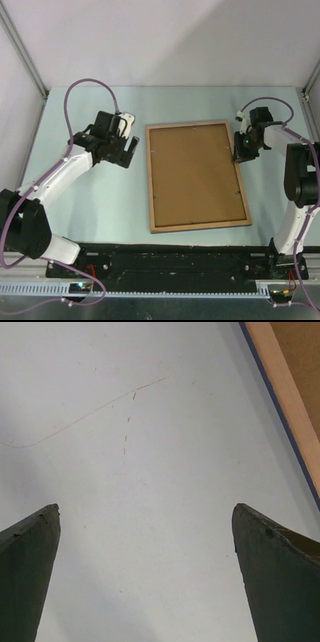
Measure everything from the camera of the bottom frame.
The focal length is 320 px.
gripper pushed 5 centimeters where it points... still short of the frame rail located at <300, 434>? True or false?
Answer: True
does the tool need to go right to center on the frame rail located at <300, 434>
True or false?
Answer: True
